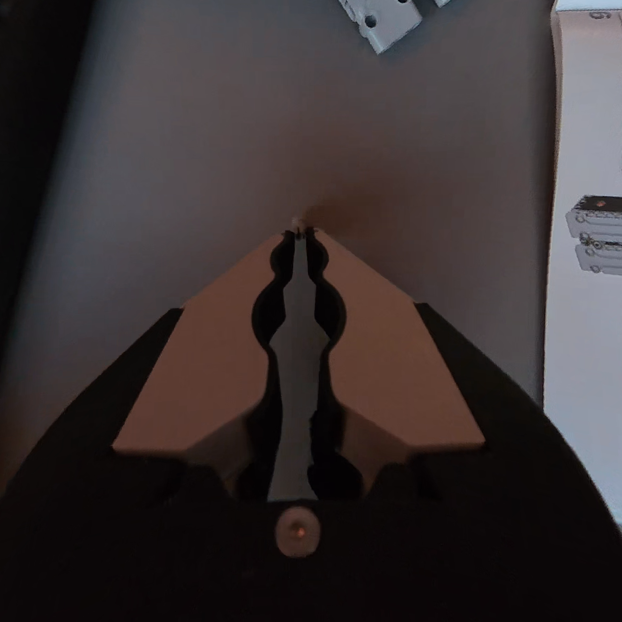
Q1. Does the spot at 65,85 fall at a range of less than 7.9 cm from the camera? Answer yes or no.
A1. no

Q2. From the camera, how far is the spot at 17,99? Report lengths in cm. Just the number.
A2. 15.4

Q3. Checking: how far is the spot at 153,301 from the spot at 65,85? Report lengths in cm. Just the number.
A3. 11.4

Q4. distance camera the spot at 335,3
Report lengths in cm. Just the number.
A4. 15.7

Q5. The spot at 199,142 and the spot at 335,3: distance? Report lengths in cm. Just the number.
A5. 8.9

